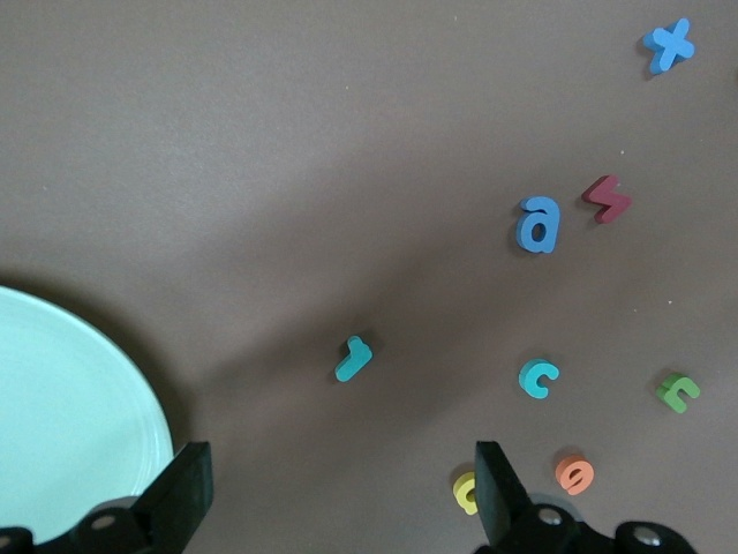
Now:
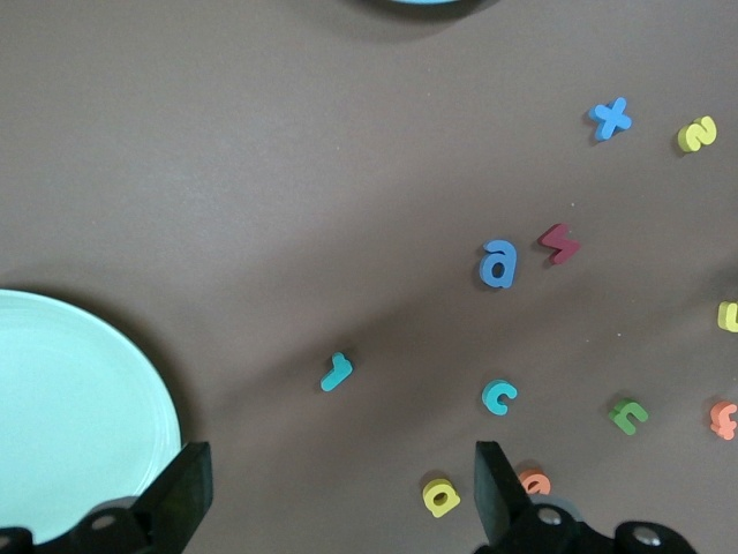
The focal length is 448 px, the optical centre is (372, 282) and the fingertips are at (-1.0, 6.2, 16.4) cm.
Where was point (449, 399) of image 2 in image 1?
[482, 384]
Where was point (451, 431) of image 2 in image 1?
[485, 419]
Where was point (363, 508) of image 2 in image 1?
[387, 508]
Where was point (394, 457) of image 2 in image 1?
[421, 451]
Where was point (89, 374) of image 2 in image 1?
[56, 374]
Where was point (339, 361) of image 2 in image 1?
[356, 346]
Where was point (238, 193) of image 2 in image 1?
[226, 146]
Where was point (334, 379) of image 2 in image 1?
[352, 367]
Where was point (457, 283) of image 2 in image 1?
[490, 249]
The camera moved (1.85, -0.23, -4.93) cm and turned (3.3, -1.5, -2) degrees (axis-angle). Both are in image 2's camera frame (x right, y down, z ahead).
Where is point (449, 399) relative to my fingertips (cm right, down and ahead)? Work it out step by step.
Same point in image 1: (482, 384)
Lens distortion: small
Corrected for the turn = (482, 384) rotated by (-3.3, 1.5, 2) degrees = (492, 416)
Disparity in x = 492 − 449 = 43 px
Pixels from centre = 492 − 372 = 120 px
Depth = (focal length × move right − pixels from centre × move ahead) / disparity = (448 × 1.85 − 120 × (-4.93)) / 43 = (828.8 − (-591.6)) / 43 = 1420.4 / 43 = 33.0 cm
Right of the camera = (x − centre x) × depth / focal length = (449 − 372) × 33.0 / 448 = 5.7 cm
Down from the camera = (y − centre y) × depth / focal length = (399 − 282) × 33.0 / 448 = 8.6 cm
From the fingertips = (right, down, depth) − fingertips = (5.7, 8.6, 33.0) − (-1.0, 6.2, 16.4) = (6.7, 2.4, 16.6) cm
Between the fingers? no
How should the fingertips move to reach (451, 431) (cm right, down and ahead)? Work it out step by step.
Same point in image 1: (485, 419)
Lens distortion: small
Corrected for the turn = (485, 419) rotated by (-3.3, 1.5, 2) degrees = (495, 453)
Disparity in x = 495 − 451 = 44 px
Pixels from centre = 495 − 372 = 123 px
Depth = (focal length × move right − pixels from centre × move ahead) / disparity = (448 × 1.85 − 123 × (-4.93)) / 44 = (828.8 − (-606.39)) / 44 = 1435.19 / 44 = 32.6 cm
Right of the camera = (x − centre x) × depth / focal length = (451 − 372) × 32.6 / 448 = 5.7 cm
Down from the camera = (y − centre y) × depth / focal length = (431 − 282) × 32.6 / 448 = 10.8 cm
From the fingertips = (right, down, depth) − fingertips = (5.7, 10.8, 32.6) − (-1.0, 6.2, 16.4) = (6.7, 4.6, 16.2) cm
Between the fingers? no
